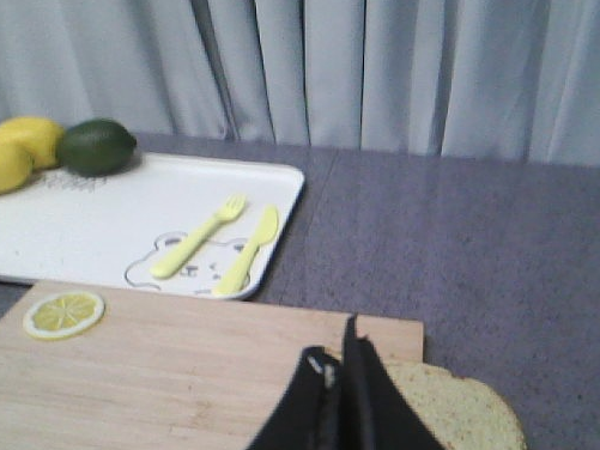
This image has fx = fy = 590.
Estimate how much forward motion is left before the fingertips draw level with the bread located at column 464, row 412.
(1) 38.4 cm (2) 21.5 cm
(2) 21.5 cm

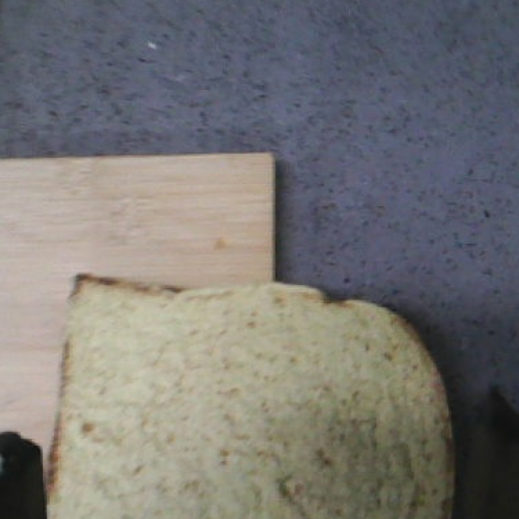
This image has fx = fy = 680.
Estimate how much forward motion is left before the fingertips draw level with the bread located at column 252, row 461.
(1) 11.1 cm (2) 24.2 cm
(1) 11.1 cm

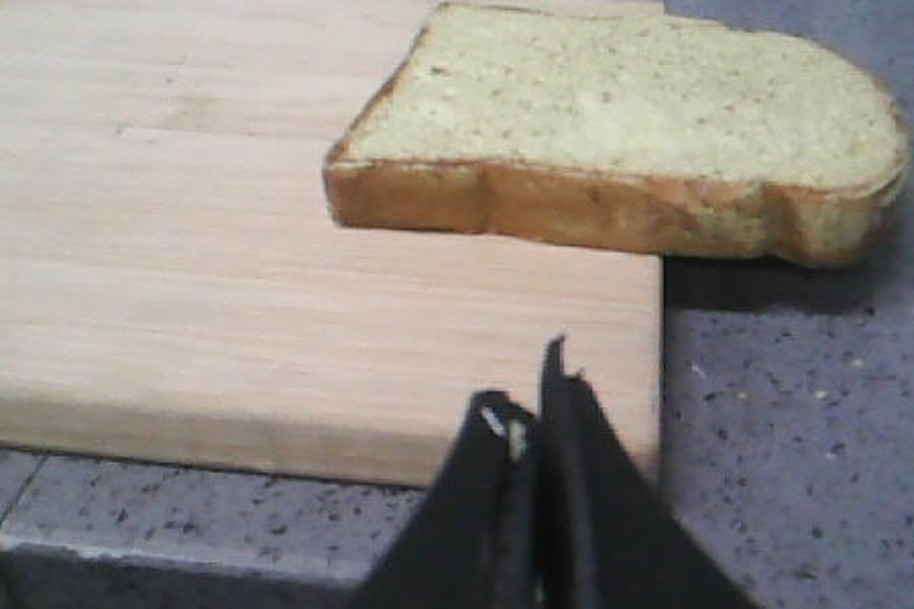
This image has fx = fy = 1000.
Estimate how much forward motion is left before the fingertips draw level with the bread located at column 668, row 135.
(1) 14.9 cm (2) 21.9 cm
(1) 14.9 cm

